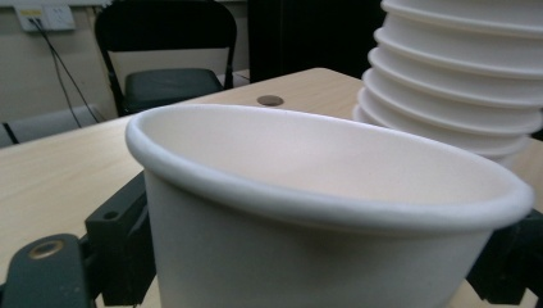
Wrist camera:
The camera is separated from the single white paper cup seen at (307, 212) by 4 centimetres.
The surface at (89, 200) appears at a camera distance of 28 centimetres.
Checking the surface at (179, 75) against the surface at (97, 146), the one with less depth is the surface at (97, 146).
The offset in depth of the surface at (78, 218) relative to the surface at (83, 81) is -104 centimetres.
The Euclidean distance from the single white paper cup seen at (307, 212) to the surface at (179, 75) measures 132 centimetres.
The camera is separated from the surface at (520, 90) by 11 centimetres.
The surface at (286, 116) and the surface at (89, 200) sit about 26 centimetres from each other.
